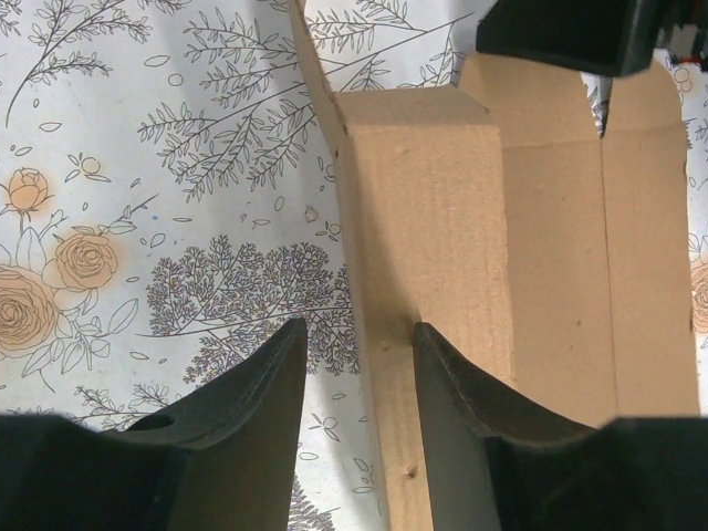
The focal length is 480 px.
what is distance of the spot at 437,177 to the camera 14.4cm
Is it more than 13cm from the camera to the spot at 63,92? yes
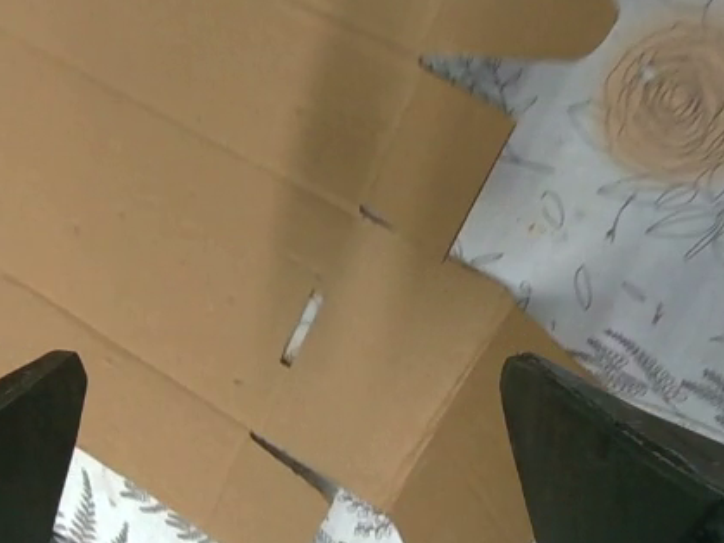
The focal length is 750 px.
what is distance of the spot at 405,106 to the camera 22.9cm
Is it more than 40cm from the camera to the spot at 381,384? no
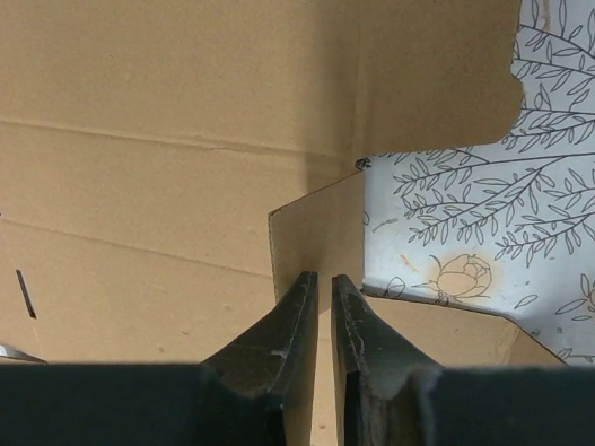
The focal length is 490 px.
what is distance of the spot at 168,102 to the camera 17.5cm
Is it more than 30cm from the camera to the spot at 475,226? no
